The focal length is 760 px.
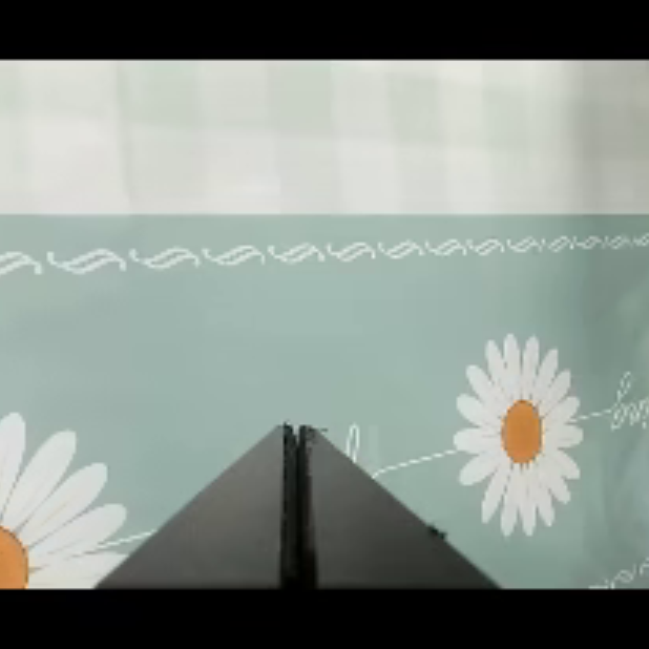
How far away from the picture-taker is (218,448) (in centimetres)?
32.7

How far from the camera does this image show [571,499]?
467mm

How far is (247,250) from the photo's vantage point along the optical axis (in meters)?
0.342

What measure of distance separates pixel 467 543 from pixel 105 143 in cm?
27.7

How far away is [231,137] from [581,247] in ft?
0.831

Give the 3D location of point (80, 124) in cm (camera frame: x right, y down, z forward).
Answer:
(-9.7, -8.0, 30.0)

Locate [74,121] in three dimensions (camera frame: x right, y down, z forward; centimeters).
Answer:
(-9.9, -8.1, 29.9)

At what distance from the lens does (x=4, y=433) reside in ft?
0.902

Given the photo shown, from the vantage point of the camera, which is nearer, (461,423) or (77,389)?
(77,389)

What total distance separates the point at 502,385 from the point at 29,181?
0.275 meters

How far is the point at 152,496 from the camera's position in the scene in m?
0.308

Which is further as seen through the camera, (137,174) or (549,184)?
(549,184)

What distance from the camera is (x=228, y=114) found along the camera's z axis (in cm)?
34.1

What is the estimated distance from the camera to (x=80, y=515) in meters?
0.289

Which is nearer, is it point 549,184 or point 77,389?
point 77,389

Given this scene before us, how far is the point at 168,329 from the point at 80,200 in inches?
2.47

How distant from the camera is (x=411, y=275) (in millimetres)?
399

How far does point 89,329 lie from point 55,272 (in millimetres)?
26

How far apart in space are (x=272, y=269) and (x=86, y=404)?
4.15 inches

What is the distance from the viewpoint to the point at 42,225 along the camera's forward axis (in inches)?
11.37

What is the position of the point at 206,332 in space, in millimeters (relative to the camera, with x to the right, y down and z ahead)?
(-51, 3, 328)
